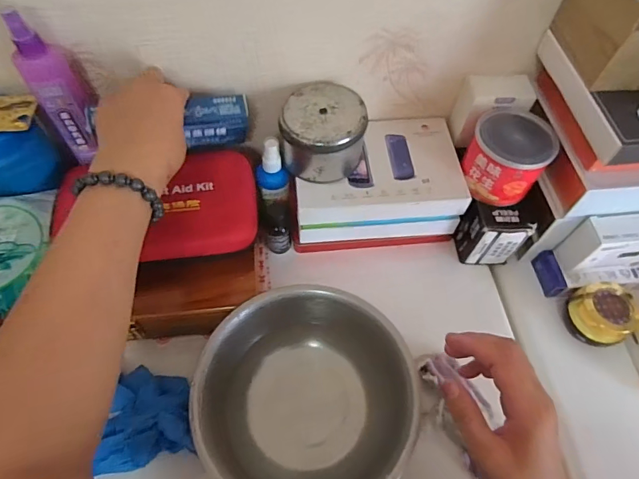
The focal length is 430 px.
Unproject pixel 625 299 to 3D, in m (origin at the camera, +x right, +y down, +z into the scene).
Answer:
(0.341, 0.066, 0.477)

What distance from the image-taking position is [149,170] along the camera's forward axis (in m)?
0.331

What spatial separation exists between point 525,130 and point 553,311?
0.219 meters

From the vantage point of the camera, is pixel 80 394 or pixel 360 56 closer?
pixel 80 394

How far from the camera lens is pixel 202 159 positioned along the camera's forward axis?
0.478 meters

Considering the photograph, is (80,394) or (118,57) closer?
(80,394)

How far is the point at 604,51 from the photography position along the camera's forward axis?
0.379m

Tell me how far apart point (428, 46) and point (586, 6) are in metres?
0.144

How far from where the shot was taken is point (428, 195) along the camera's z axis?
47.9 centimetres

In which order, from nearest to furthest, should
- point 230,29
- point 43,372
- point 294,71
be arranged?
point 43,372 < point 230,29 < point 294,71

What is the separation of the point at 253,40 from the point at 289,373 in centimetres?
34.8

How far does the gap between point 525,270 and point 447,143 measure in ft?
0.629

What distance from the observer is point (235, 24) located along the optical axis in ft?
1.358

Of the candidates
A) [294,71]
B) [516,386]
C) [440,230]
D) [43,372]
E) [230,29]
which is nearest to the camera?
[43,372]

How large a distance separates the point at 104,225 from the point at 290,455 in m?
0.300

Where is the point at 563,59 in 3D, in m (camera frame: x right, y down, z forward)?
(0.245, -0.181, 0.429)

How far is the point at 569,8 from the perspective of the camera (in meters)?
0.420

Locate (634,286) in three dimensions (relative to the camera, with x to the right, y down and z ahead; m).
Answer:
(0.385, 0.057, 0.522)

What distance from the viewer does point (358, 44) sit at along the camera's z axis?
447 mm

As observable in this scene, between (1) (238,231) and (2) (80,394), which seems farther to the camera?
(1) (238,231)

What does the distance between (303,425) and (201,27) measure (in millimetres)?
418

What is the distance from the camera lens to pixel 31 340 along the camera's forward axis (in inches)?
10.35

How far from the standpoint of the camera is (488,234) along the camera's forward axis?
0.486 metres
